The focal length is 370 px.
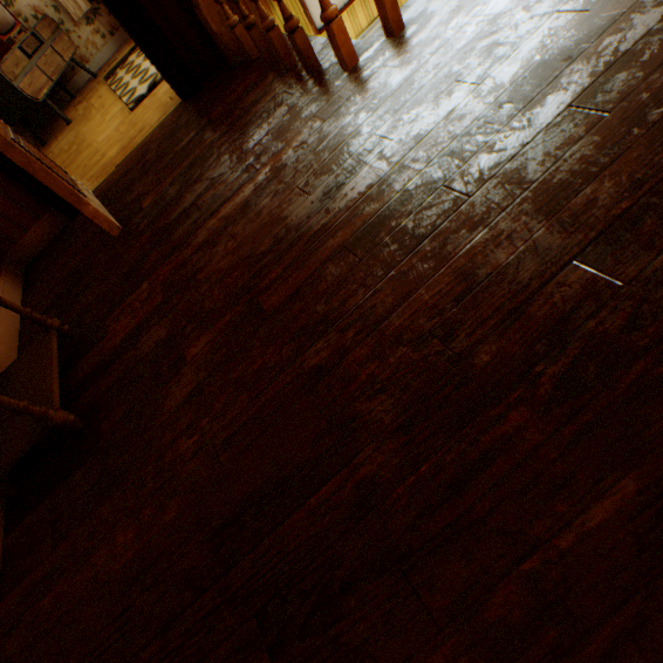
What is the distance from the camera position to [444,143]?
1486 mm

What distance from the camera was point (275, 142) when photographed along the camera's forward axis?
2.19 m

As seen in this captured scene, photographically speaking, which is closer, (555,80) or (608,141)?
(608,141)

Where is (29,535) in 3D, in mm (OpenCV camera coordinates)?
(-1283, 870, 1531)

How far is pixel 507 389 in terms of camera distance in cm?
93

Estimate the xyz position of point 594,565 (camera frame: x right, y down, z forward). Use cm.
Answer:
(49, 44, 70)

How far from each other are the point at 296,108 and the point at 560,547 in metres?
2.41

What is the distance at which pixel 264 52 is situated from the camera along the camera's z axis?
2759 millimetres

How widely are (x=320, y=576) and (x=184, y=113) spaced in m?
3.68

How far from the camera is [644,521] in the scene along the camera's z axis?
2.30ft

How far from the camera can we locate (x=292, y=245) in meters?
1.64

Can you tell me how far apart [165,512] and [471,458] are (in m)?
1.02

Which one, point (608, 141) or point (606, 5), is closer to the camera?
point (608, 141)

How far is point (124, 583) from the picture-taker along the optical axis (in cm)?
118

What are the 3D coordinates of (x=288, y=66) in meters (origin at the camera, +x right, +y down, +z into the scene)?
(-0.29, -1.78, 2.58)

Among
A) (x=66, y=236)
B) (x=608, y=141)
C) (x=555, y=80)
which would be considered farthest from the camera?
(x=66, y=236)

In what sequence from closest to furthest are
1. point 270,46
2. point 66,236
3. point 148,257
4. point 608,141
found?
point 608,141
point 148,257
point 270,46
point 66,236

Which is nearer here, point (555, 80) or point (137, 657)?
point (137, 657)

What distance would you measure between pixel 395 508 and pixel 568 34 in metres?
1.78

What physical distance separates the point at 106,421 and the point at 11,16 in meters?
7.35

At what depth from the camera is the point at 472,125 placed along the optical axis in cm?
146

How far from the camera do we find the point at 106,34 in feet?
23.0

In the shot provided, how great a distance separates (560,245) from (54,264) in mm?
3565
